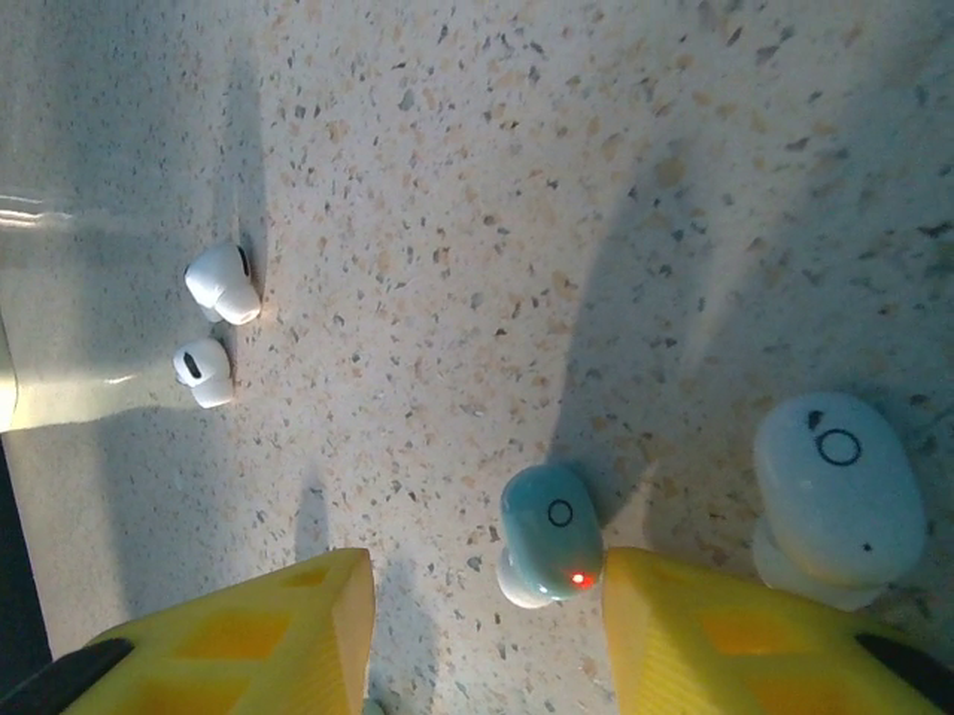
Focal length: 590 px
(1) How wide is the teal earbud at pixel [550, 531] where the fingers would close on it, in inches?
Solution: 0.6
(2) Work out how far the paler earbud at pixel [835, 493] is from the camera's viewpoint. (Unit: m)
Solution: 0.066
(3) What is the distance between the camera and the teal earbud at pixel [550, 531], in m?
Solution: 0.091
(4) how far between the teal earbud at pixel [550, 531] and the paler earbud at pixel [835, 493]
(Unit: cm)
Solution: 4.0
